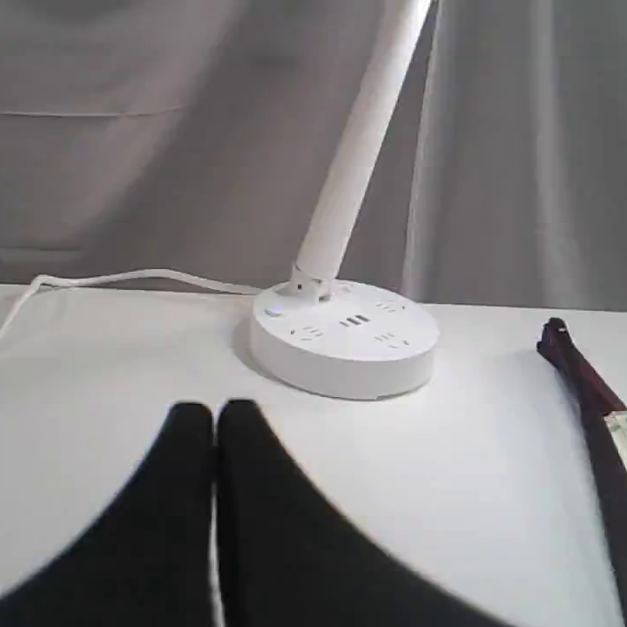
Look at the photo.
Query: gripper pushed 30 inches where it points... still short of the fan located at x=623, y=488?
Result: no
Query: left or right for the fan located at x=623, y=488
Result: right
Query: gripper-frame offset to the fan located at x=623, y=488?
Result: 9.7 inches right; 8.2 inches down; 11.2 inches forward
